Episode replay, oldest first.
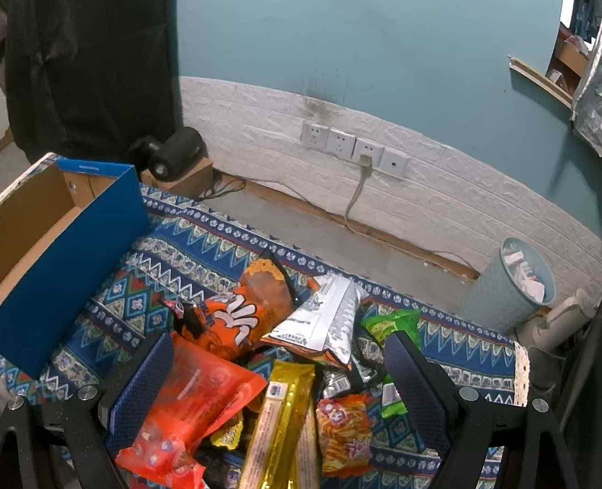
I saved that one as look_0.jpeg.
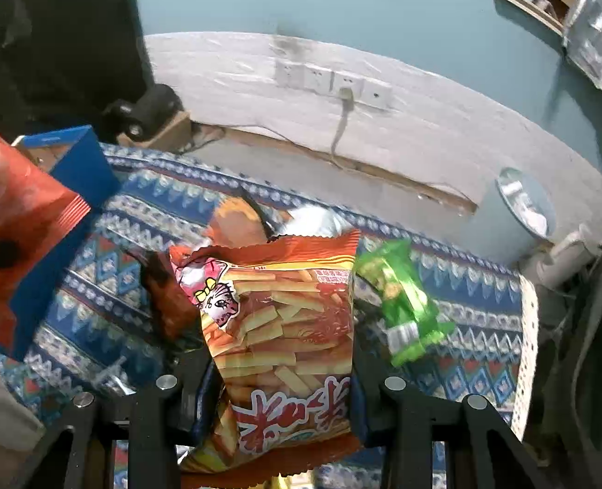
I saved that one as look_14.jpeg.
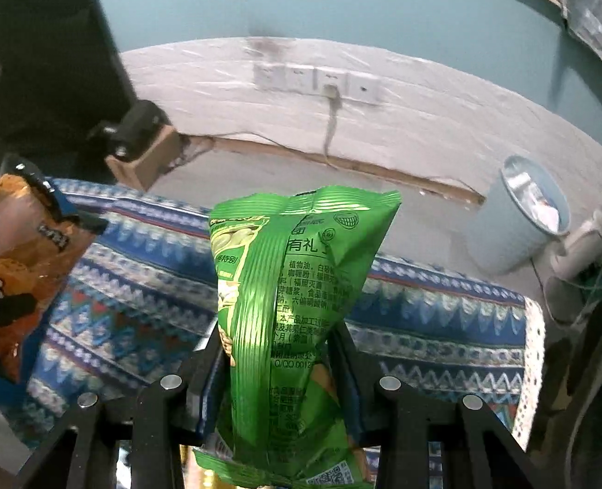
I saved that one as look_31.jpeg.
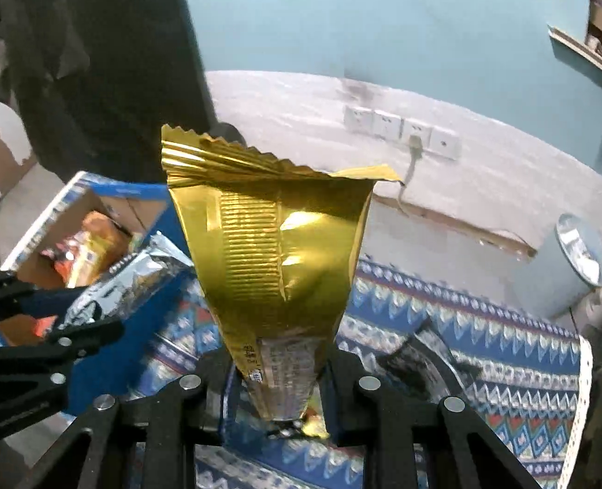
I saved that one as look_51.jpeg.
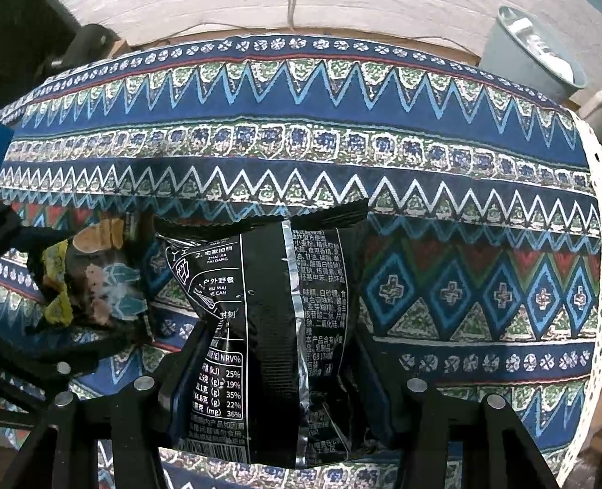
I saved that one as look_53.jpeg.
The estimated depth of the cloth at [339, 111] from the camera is 17.3 cm.
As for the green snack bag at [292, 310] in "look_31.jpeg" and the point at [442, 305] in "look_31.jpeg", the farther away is the point at [442, 305] in "look_31.jpeg".
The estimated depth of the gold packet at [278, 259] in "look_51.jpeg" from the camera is 6.0 cm.
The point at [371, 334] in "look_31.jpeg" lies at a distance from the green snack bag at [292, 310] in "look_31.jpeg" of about 22.8 cm.
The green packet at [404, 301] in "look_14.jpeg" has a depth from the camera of 26.7 cm.
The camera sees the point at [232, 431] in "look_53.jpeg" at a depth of 7.2 cm.
